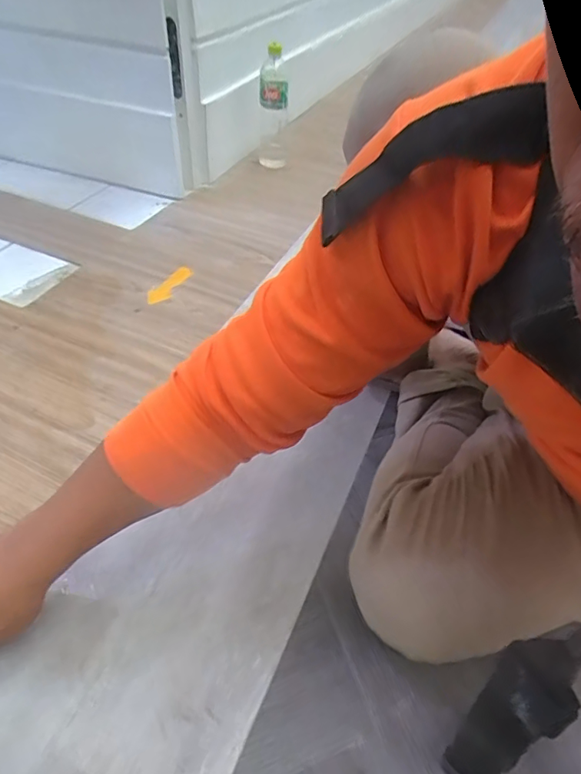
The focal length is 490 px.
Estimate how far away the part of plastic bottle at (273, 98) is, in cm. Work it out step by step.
Edges: (274, 42), (273, 169)
Physical size: about 30.5 cm
Apparent size = sqrt((274 - 273)^2 + (169 - 42)^2) = 127 px
Distance = focal length * physical size / apparent size = 490 * 30.5 / 127 = 117.7 cm
